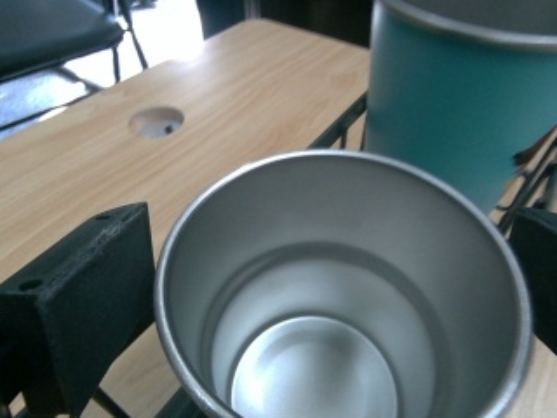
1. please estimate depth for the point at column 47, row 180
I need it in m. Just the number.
0.294
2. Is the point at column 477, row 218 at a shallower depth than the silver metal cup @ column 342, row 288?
Yes.
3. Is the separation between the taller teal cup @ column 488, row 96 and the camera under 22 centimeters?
Yes.
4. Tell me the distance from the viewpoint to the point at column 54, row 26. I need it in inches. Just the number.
35.5
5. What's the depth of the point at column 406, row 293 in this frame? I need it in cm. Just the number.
11.6
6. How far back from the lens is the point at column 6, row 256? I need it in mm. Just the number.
244
